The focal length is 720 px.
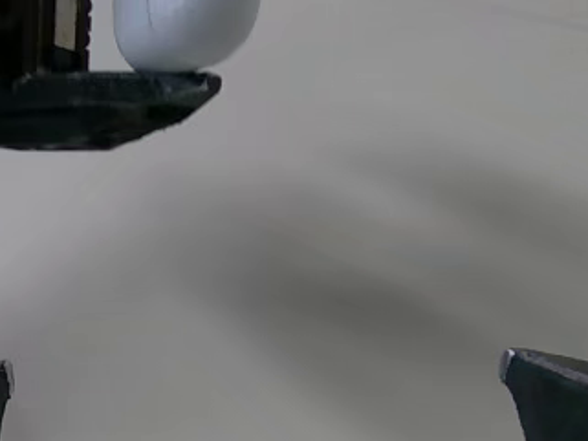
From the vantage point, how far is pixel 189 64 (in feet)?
0.471

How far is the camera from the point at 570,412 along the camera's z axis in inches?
3.46

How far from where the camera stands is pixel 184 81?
0.497ft

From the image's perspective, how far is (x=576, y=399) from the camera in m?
0.087

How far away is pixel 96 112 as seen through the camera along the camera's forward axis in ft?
0.559

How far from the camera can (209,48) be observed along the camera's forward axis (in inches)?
5.29

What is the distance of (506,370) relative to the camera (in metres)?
0.107
